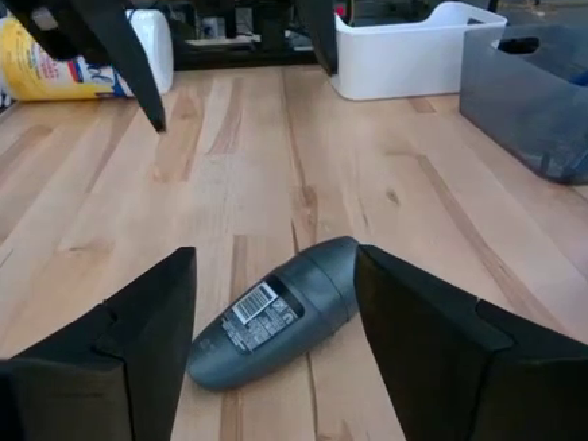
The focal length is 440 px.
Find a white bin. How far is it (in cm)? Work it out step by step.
Pixel: (399, 58)
Edges: (417, 23), (423, 94)
Apparent span = √((423 − 417)² + (94 − 23)²) = 71 px
True span ≈ 8.3 cm
Distance from the camera = focal length × true span / apparent span = 440 × 8.3 / 71 = 51.4 cm
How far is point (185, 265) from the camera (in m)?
0.093
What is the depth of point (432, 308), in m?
0.073
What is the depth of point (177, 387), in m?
0.086
